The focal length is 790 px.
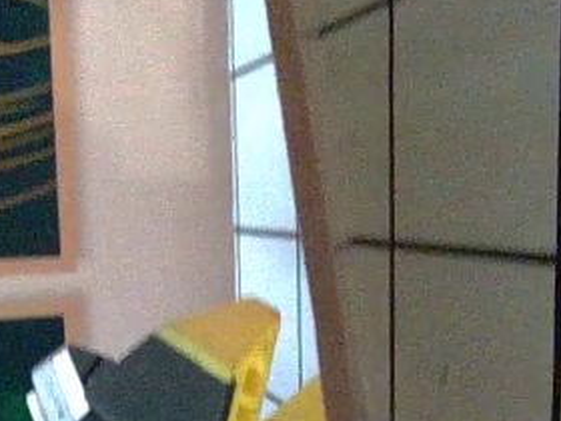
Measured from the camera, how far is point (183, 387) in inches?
9.96

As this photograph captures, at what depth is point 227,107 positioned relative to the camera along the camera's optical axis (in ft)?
1.772

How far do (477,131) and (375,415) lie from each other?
0.139m

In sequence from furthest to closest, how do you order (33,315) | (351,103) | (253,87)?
(33,315), (253,87), (351,103)

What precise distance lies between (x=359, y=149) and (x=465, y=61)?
3.30 inches

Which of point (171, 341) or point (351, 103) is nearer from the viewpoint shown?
point (171, 341)

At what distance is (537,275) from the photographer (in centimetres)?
25.9

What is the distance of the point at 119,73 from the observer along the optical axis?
0.575 m

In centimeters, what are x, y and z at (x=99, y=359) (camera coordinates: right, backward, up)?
(-8.2, -34.6, -6.7)

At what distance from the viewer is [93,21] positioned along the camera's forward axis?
0.570 m

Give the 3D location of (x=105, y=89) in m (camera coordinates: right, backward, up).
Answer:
(-0.127, -0.572, 0.087)

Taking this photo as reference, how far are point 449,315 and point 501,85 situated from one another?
85mm

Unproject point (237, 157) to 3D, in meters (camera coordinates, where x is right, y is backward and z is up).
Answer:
(-0.029, -0.524, 0.034)

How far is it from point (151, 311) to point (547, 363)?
14.66 inches

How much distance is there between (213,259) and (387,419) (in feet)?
0.844

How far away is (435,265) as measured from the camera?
1.026 feet

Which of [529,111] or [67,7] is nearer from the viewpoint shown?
[529,111]

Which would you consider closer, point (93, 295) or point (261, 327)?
point (261, 327)

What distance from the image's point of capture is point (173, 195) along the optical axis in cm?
58.6

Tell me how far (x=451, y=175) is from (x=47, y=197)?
0.343 metres

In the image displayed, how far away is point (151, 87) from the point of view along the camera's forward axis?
1.911ft

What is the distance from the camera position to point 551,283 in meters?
0.254

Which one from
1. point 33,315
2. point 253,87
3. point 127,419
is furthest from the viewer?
point 33,315
